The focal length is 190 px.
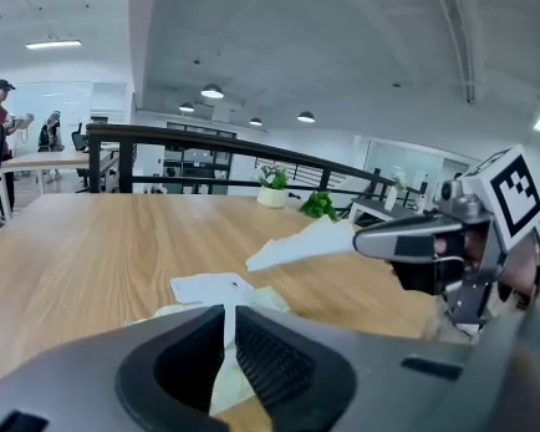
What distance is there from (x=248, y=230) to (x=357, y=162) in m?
5.757

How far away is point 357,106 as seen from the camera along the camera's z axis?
15.604 feet

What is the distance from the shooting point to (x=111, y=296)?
0.189 m

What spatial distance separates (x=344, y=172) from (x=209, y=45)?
4.213 meters

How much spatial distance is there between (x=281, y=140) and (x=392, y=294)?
22.235ft

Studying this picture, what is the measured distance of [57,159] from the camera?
2.880 ft

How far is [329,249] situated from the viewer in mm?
222

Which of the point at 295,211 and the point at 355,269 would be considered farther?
the point at 295,211

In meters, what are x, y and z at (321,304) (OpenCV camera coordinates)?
(0.090, 0.147, 0.304)

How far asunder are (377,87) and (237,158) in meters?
5.331

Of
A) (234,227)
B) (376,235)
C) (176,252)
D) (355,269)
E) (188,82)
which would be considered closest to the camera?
(376,235)

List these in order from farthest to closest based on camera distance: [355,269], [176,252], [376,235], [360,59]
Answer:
[360,59], [355,269], [176,252], [376,235]

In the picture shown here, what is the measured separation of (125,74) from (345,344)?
18.335 ft

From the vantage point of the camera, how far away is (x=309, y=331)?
75 mm

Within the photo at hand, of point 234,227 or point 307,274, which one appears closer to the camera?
point 307,274

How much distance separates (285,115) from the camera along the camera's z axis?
6.077 metres

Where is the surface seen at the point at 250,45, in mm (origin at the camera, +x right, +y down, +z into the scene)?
(-241, -3724, 3267)

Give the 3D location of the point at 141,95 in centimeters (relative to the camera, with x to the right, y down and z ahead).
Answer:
(-318.1, -319.0, 360.6)

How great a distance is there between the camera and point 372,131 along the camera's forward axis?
15.905 feet

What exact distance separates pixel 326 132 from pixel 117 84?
6.096 meters

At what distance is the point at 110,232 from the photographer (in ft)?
1.063

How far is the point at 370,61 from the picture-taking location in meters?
3.264

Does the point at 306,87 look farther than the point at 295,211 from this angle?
Yes
